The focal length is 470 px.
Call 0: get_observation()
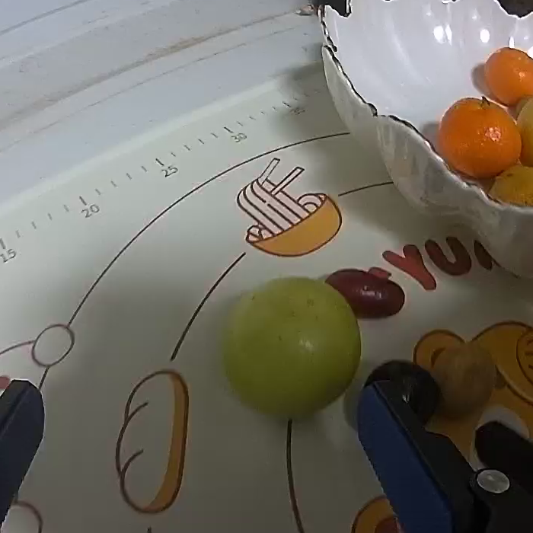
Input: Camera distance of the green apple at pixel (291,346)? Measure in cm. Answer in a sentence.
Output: The depth at the green apple at pixel (291,346) is 13.8 cm.
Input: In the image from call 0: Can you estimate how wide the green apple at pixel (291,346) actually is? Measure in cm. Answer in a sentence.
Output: Width-wise, the green apple at pixel (291,346) comes in at 4.7 cm.
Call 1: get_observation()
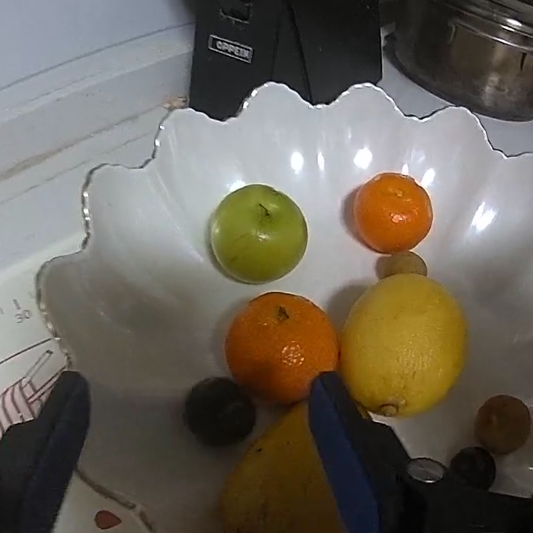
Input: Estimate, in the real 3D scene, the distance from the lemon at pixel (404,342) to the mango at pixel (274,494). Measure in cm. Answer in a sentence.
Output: The distance separating the lemon at pixel (404,342) and the mango at pixel (274,494) is roughly 7.4 cm.
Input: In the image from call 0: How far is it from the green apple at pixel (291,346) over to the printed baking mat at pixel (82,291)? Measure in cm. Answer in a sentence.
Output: Between the green apple at pixel (291,346) and the printed baking mat at pixel (82,291), the distance is 10.7 cm.
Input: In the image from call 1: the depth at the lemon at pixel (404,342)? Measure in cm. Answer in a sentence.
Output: The estimated depth of the lemon at pixel (404,342) from the camera is 16.0 cm.
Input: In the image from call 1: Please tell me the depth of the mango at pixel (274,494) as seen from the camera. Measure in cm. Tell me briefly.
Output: The depth of the mango at pixel (274,494) is 13.3 cm.
